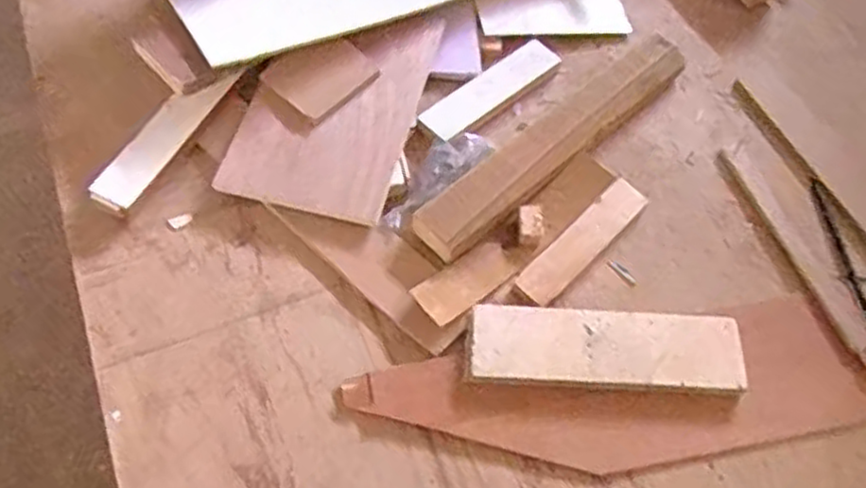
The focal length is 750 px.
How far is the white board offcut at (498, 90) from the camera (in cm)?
82.8
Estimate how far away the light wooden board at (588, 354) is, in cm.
68.0
